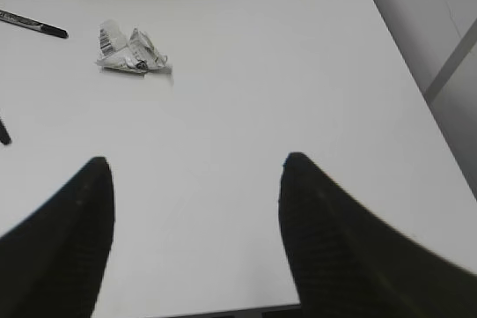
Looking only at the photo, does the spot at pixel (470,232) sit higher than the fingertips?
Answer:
Nope
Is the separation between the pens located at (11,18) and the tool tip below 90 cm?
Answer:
Yep
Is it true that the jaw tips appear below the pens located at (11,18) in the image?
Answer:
Yep
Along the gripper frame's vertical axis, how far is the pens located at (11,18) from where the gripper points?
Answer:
4.2 cm down
